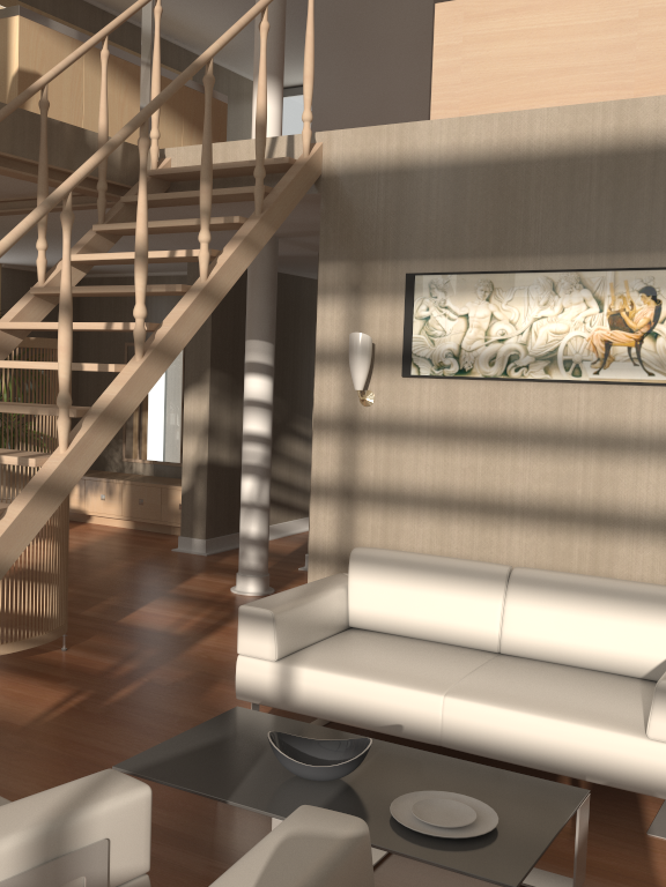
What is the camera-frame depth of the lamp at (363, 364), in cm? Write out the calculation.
Edges: (361, 332), (362, 405)
Real span across the view ≈ 35.3 cm
Span in the image = √((362 - 361)² + (405 - 332)²) = 73 px
Focal length ≈ 1030 px
Depth = focal length × real span / span in the image = 1030 × 35.3 / 73 = 498.1 cm
